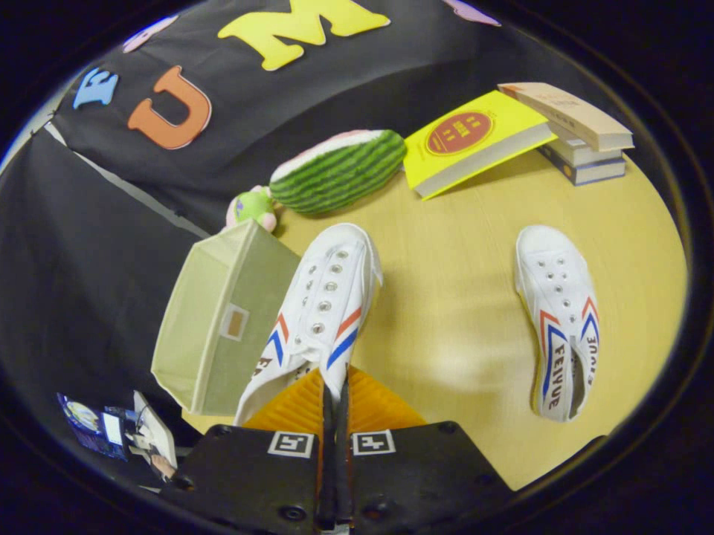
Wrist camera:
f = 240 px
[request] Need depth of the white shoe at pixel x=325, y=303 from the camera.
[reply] It's 5.8 in away.
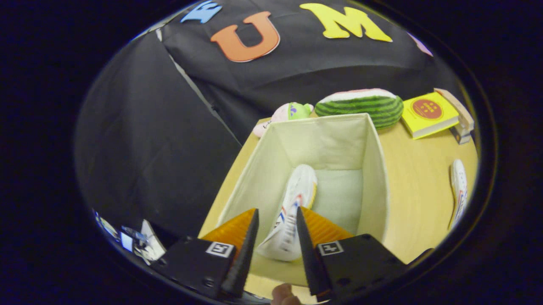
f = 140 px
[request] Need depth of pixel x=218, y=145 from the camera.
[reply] It's 29.7 in away.
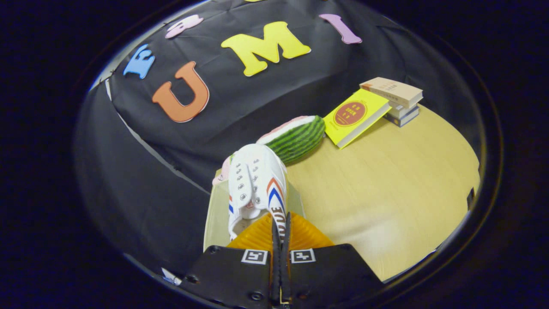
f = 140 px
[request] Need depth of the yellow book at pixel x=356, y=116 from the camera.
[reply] It's 16.6 in away.
